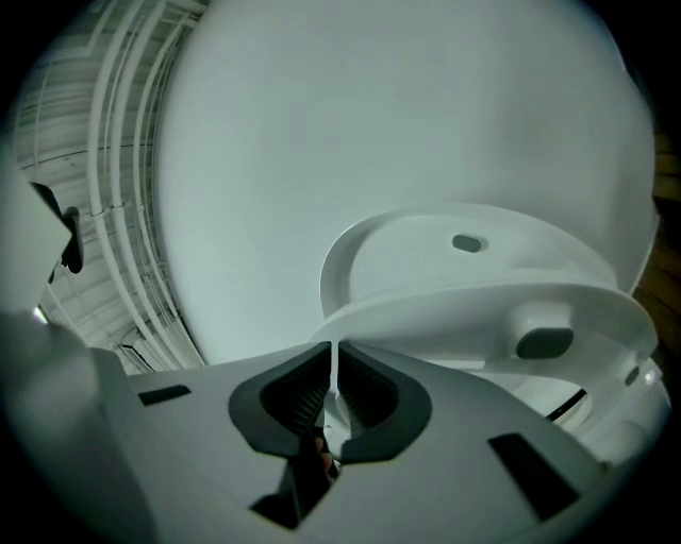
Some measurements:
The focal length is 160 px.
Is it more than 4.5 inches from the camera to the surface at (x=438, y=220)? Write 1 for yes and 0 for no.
1
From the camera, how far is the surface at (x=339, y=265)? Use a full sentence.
From the lens, the surface at (x=339, y=265) is about 11.9 inches away.
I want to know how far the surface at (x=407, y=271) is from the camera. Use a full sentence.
Seen from the camera, the surface at (x=407, y=271) lies at a depth of 9.9 inches.
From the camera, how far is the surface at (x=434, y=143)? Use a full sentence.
The range from the camera to the surface at (x=434, y=143) is 7.0 inches.
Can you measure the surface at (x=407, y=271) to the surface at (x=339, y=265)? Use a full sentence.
Between the surface at (x=407, y=271) and the surface at (x=339, y=265), the distance is 4.8 inches.
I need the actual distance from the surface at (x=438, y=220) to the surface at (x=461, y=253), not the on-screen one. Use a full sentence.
From the surface at (x=438, y=220) to the surface at (x=461, y=253) it is 2.3 inches.
